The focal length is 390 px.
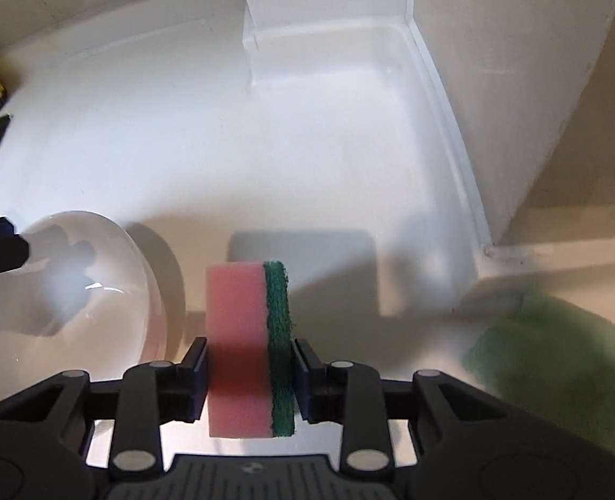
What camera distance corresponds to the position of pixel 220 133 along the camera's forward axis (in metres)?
0.355

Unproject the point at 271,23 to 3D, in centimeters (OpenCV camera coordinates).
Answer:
(-3.0, -23.2, 36.3)

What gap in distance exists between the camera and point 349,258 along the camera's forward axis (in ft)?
0.949

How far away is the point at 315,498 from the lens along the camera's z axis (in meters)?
0.050

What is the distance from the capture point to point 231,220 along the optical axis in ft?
1.029

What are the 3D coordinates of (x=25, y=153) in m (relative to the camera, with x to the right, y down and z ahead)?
(-0.338, -0.124, 0.392)

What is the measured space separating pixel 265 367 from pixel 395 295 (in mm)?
161

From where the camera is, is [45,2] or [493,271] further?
[45,2]

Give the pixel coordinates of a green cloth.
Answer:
[583,360]

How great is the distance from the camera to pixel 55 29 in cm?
45.7

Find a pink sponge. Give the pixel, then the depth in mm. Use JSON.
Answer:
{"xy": [236, 334], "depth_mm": 135}

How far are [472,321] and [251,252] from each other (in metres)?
0.169

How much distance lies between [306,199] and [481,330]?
0.539ft

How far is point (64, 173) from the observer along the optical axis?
36.4 centimetres

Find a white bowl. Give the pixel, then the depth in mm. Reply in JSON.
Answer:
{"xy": [65, 301], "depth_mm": 279}

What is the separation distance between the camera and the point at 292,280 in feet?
0.943

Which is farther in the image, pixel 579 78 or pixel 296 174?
pixel 296 174

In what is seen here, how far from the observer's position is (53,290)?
272 mm

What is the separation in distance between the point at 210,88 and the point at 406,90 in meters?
0.197
